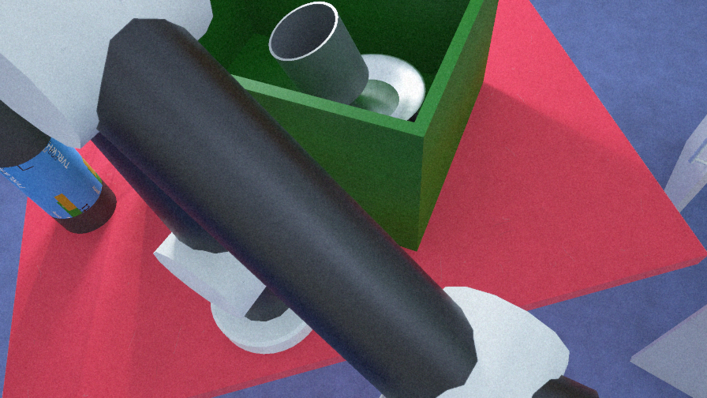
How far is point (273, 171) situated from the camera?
10.47 inches

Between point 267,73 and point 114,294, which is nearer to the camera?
point 114,294

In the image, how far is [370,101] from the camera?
2.154 feet

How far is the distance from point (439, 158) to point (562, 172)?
0.662 ft

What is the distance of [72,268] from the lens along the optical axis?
2.105 feet

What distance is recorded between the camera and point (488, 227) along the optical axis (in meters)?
0.625

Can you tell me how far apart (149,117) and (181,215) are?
0.423ft

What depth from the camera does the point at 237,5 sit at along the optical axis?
785 mm

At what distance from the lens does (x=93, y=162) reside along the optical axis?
0.732 meters

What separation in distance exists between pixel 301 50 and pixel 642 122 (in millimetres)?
1332

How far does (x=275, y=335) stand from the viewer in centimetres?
53.8

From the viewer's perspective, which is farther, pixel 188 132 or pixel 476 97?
pixel 476 97

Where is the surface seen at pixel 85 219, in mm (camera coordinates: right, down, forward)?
(-343, 27, 648)

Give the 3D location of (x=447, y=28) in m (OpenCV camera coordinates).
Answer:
(0.127, -0.231, 0.686)

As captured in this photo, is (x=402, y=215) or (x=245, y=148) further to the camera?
(x=402, y=215)

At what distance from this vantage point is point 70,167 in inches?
23.33

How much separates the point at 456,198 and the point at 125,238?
17.01 inches
